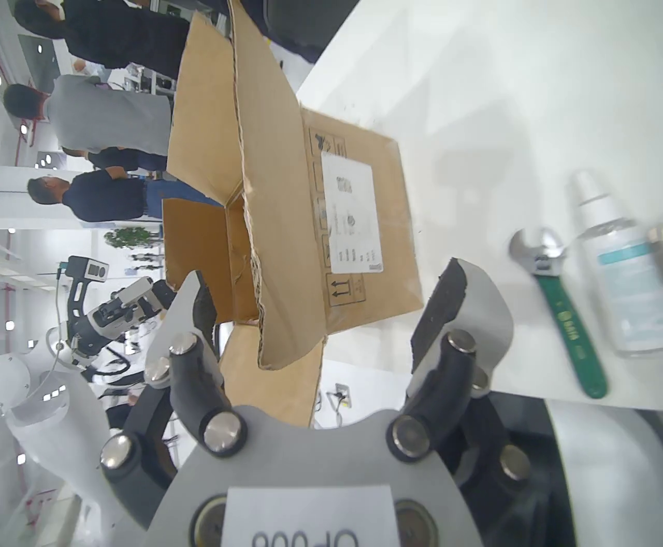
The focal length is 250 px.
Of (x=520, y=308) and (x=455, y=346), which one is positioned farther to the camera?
(x=520, y=308)

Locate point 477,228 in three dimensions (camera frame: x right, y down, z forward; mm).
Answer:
(172, -39, 261)

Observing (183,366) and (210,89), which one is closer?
(183,366)

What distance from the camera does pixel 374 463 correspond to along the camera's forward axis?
5.3cm

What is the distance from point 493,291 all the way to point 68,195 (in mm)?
2217

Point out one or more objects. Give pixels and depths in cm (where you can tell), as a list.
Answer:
- wrench (564, 321): 19.5 cm
- box (357, 233): 26.1 cm
- white nozzle cap (600, 210)

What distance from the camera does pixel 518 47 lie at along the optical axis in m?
0.21

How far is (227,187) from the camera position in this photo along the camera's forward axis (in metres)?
0.44

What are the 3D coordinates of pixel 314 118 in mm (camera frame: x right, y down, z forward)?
(-5, -148, 248)

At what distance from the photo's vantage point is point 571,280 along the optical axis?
0.20m

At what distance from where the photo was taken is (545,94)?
0.20m

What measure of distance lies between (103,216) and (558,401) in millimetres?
2298

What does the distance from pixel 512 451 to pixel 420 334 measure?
0.04 meters

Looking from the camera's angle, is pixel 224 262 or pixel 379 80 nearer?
pixel 379 80

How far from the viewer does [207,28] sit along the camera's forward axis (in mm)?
220

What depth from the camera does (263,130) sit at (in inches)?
6.35

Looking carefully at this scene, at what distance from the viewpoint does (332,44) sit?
44.6cm

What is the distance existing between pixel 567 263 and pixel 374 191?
0.644 ft
